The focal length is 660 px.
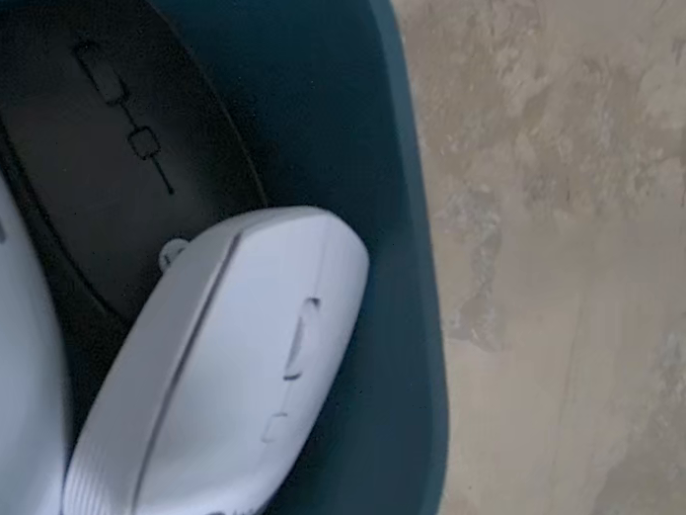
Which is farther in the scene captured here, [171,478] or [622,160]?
[622,160]

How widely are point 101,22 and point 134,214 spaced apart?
4.5 centimetres

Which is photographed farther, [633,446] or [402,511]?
[633,446]

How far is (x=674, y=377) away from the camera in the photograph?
332mm

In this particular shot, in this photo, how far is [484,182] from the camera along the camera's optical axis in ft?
0.860

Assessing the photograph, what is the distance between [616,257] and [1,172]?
0.248 metres

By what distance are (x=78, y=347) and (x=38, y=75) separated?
6.0 centimetres

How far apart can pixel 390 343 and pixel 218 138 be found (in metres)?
0.064

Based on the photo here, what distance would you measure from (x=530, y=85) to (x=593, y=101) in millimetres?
35

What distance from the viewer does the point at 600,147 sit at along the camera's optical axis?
0.302 meters

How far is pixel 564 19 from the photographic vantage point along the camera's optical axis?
0.949 ft

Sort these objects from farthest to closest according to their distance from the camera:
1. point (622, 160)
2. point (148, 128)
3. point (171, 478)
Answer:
point (622, 160) > point (148, 128) > point (171, 478)

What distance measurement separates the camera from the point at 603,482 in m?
0.303

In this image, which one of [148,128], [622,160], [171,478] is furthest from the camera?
[622,160]

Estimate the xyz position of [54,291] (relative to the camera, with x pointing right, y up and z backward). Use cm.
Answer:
(-6.6, -0.7, -14.1)

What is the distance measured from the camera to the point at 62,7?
149 millimetres

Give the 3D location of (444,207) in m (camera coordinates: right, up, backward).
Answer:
(0.031, 0.015, -0.250)

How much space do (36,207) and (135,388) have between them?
0.045m

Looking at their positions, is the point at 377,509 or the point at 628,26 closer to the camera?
the point at 377,509

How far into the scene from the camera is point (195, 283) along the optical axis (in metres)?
0.136

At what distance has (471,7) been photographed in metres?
0.259

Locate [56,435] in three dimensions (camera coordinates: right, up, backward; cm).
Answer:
(-5.9, -3.4, -12.5)

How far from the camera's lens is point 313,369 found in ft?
0.505
